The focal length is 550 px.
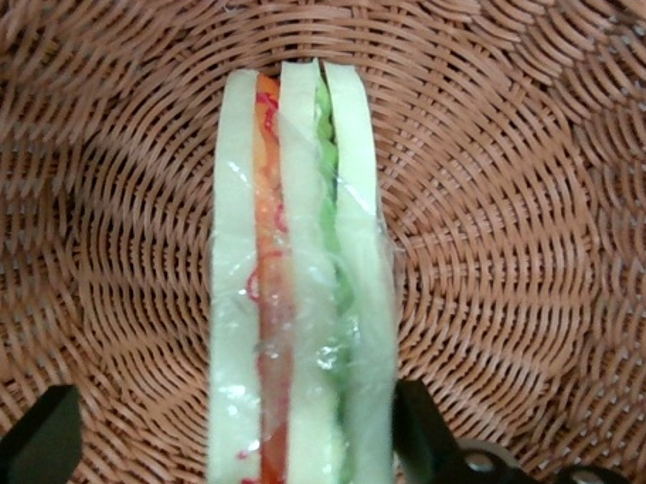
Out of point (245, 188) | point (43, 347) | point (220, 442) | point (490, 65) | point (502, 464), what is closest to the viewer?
point (502, 464)

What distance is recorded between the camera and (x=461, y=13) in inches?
7.45

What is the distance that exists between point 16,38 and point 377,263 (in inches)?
5.34

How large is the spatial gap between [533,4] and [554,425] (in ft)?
0.541

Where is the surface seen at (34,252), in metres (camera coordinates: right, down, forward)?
(-0.117, 0.004, 0.220)

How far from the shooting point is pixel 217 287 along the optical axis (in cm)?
15.6

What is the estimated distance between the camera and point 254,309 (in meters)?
0.152

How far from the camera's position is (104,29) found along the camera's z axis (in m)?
0.186

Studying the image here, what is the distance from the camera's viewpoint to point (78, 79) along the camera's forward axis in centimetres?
19.6

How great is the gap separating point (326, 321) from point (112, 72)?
12.8cm

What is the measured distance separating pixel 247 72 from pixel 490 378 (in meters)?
0.158

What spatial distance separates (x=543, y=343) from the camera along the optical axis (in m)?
0.228

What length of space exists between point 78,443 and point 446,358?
144 millimetres

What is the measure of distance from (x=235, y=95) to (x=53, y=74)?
6.6 cm

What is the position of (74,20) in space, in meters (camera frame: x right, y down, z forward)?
(-0.082, -0.073, 0.176)

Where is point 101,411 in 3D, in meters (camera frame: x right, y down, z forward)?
(-0.097, 0.074, 0.242)

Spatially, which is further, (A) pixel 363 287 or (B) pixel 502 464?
(A) pixel 363 287

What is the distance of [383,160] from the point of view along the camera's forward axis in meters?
0.210

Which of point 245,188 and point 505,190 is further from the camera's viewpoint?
point 505,190

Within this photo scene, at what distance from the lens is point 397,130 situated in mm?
208

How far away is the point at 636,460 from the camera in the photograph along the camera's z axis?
20.4cm

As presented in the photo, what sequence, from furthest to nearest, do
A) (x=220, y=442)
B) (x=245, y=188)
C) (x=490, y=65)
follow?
(x=490, y=65) > (x=245, y=188) > (x=220, y=442)
